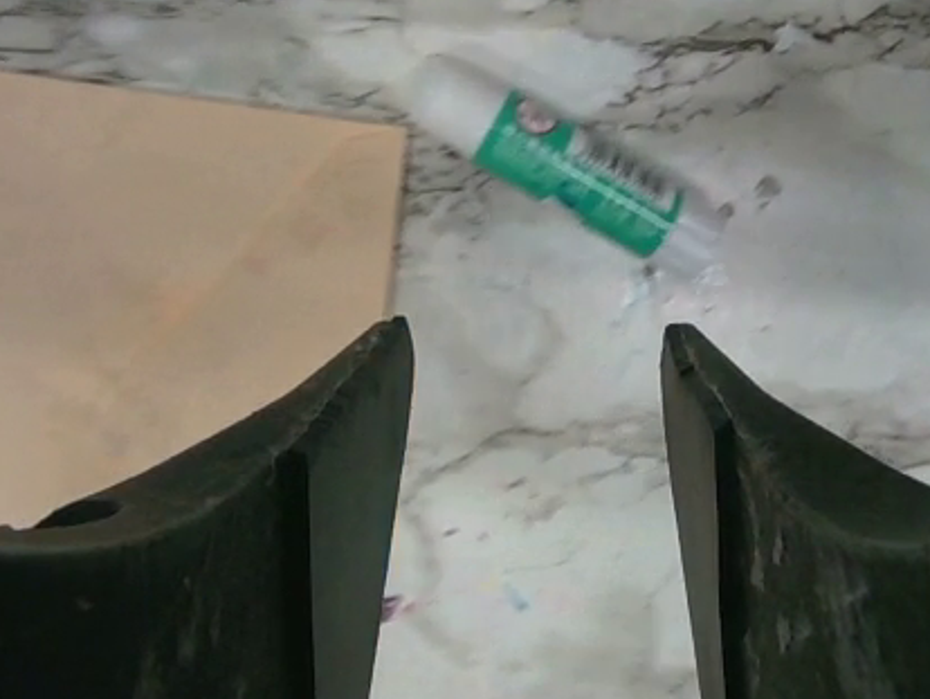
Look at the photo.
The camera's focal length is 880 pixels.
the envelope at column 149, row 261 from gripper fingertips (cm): 12
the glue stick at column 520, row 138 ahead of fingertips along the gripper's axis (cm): 6
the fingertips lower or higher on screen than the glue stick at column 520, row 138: lower
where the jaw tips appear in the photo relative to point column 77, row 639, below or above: above
